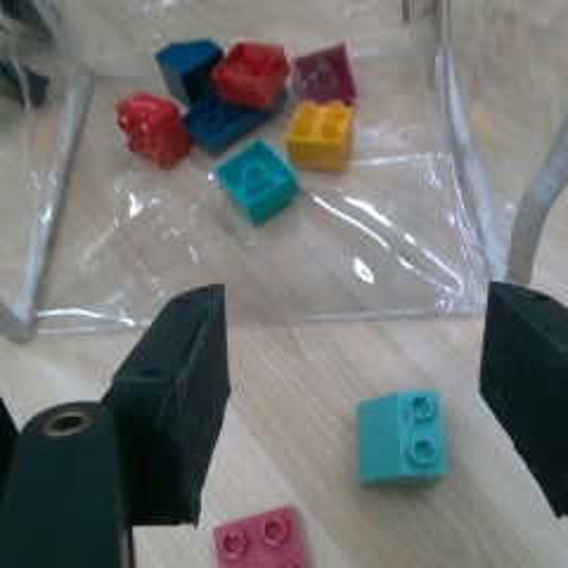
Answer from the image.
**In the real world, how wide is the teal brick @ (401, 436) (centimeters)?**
3.4

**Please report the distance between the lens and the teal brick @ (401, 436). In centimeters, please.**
18.9

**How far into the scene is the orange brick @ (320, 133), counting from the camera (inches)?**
10.8

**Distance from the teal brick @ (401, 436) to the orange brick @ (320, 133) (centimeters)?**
16.4

